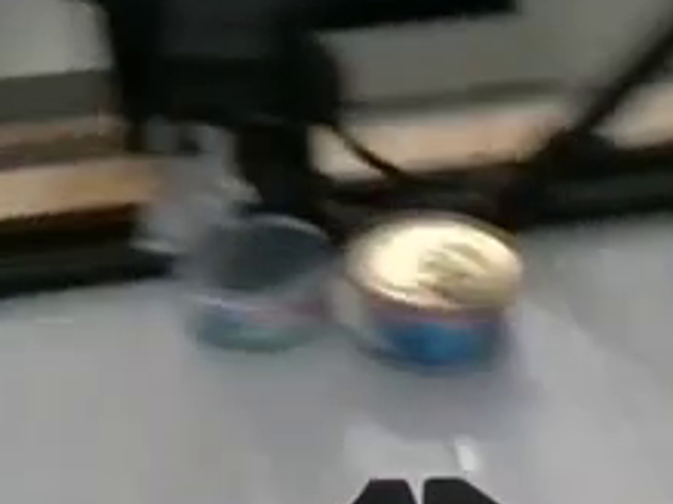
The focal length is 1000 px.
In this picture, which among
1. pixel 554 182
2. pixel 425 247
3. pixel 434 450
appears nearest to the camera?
pixel 434 450

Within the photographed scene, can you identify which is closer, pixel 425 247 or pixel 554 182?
pixel 425 247

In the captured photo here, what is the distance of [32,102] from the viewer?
9.614ft

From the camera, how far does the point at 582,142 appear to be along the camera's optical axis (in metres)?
0.582

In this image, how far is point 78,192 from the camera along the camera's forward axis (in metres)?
0.688

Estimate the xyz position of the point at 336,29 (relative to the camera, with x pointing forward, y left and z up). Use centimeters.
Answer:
(89.7, 0.0, 19.4)

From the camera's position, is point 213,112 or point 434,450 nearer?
point 434,450

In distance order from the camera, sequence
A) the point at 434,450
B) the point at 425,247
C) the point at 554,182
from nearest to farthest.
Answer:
the point at 434,450 → the point at 425,247 → the point at 554,182

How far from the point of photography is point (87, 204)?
67.1cm

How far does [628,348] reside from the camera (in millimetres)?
503

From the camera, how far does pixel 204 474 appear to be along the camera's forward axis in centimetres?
44.8

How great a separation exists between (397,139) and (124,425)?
31.5 cm

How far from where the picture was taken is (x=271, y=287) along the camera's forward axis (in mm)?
527

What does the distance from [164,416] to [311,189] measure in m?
0.173

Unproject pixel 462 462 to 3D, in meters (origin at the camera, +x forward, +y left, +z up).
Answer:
(0.444, -0.057, -0.095)

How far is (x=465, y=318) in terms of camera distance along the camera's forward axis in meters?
0.483

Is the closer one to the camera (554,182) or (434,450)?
(434,450)

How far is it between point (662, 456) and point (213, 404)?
0.213 m

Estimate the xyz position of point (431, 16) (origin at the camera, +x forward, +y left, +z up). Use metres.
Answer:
(0.907, -0.084, 0.206)

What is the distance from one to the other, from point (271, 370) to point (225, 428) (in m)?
0.047

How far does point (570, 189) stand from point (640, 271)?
0.077 m

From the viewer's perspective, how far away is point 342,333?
53.3cm

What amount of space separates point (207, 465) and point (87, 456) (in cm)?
5.9
